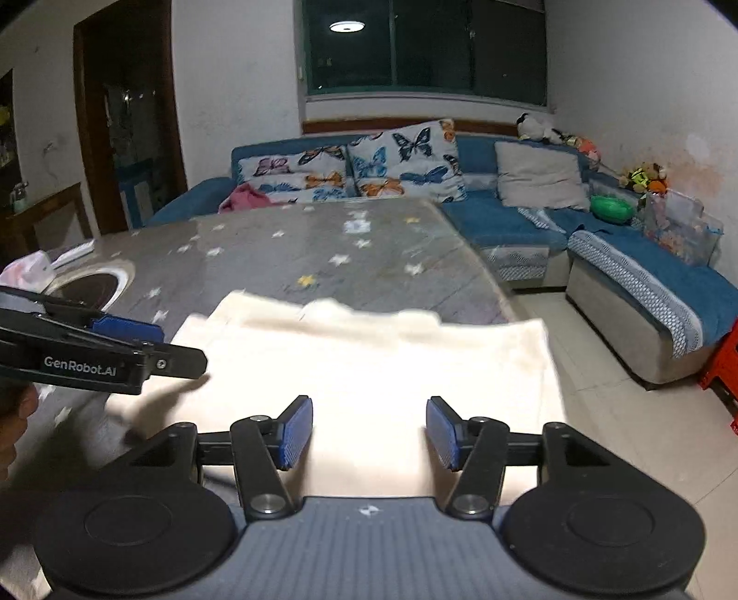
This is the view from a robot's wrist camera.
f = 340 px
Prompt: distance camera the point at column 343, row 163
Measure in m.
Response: 1.79 m

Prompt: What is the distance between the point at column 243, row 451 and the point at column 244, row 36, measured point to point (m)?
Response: 2.29 m

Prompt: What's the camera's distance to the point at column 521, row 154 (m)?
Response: 1.80 m

